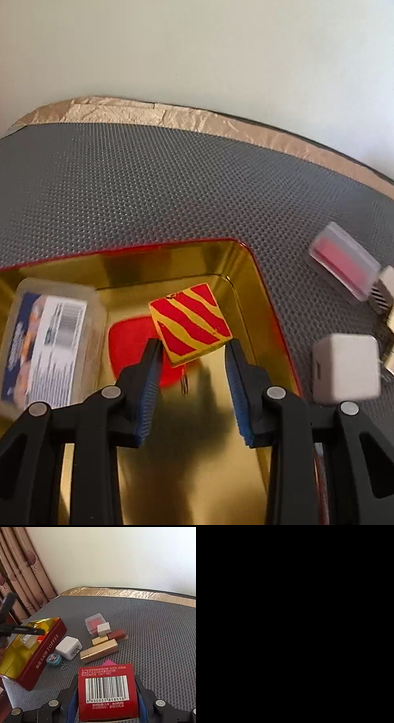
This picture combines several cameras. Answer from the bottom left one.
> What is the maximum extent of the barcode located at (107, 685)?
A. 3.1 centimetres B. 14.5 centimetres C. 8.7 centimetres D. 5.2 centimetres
A
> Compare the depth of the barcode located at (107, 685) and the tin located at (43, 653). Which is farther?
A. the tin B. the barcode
A
